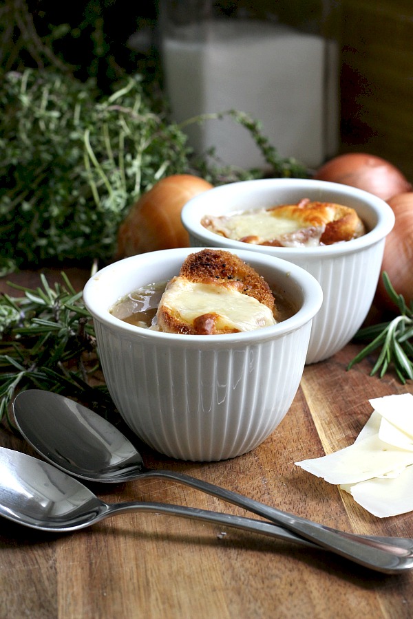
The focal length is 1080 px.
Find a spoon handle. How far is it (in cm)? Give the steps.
Location: (205, 517)
Edges: (106, 505), (319, 546)
Size in the image = √((319 − 106)² + (546 − 505)²) = 217 px
Physical size ≈ 8.2 cm
Depth = focal length × physical size / size in the image = 1080 × 8.2 / 217 = 40.8 cm
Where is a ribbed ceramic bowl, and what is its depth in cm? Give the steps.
Location: (201, 368)
Edges: (98, 345), (300, 376)
Size in the image = √((300 − 98)² + (376 − 345)²) = 204 px
Physical size ≈ 8.2 cm
Depth = focal length × physical size / size in the image = 1080 × 8.2 / 204 = 43.4 cm
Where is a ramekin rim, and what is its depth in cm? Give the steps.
Location: (235, 338)
Edges: (87, 307), (322, 300)
Size in the image = √((322 − 87)² + (307 − 300)²) = 235 px
Physical size ≈ 9.4 cm
Depth = focal length × physical size / size in the image = 1080 × 9.4 / 235 = 43.2 cm
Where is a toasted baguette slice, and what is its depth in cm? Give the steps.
Location: (291, 224)
Edges: (204, 225), (363, 223)
Size in the image = √((363 − 204)² + (225 − 223)²) = 159 px
Physical size ≈ 7.8 cm
Depth = focal length × physical size / size in the image = 1080 × 7.8 / 159 = 53.0 cm
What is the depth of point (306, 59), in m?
0.769
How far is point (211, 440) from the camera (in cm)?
43.9
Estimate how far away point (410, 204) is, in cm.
57.0
